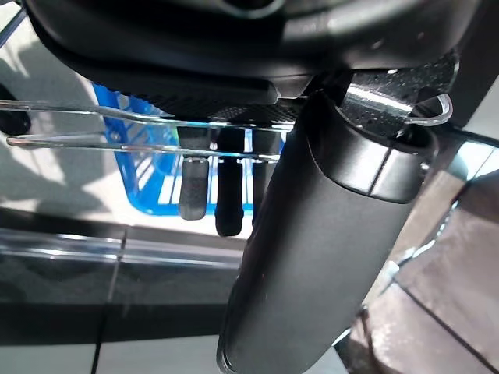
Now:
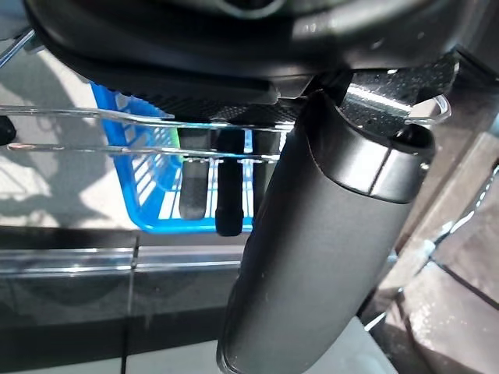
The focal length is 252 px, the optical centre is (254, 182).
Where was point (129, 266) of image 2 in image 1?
[115, 256]
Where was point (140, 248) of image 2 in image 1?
[128, 240]
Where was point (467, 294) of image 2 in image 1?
[424, 316]
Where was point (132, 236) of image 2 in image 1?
[121, 230]
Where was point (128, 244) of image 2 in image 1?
[116, 236]
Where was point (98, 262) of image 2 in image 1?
[89, 249]
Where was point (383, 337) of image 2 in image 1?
[346, 352]
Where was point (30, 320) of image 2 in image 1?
[18, 297]
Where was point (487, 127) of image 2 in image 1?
[446, 166]
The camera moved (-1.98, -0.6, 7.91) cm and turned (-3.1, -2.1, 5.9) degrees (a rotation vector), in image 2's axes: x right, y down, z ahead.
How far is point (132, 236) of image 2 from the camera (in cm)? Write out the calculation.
Same point in image 1: (121, 230)
Lens distortion: small
Corrected for the turn = (121, 230) rotated by (3.1, 2.1, -5.9) degrees = (139, 228)
Parallax in y = 228 - 236 = -8 px, too small to triangulate
Depth by eye ~ 62.8 cm
